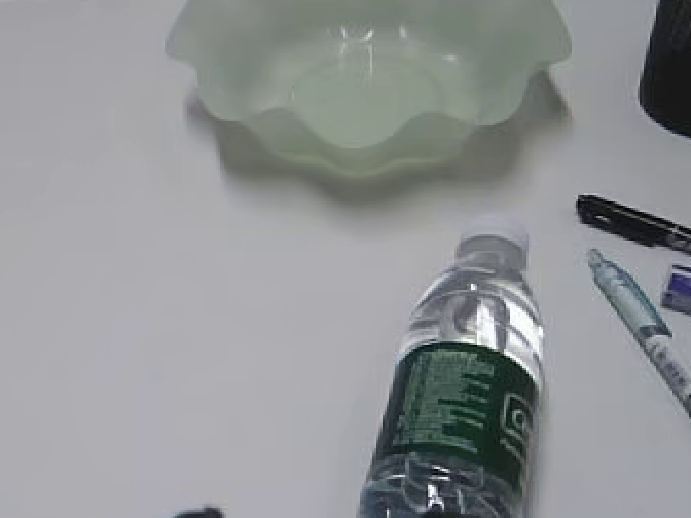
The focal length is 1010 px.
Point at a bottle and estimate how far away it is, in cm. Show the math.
Location: (465, 391)
Edges: (392, 394), (535, 412)
Span in the image = √((535 − 392)² + (412 − 394)²) = 144 px
Real span ≈ 5.5 cm
Depth = focal length × real span ÷ span in the image = 1010 × 5.5 ÷ 144 = 38.6 cm
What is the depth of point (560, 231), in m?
0.511
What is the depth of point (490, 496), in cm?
34.9
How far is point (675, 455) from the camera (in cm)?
41.7
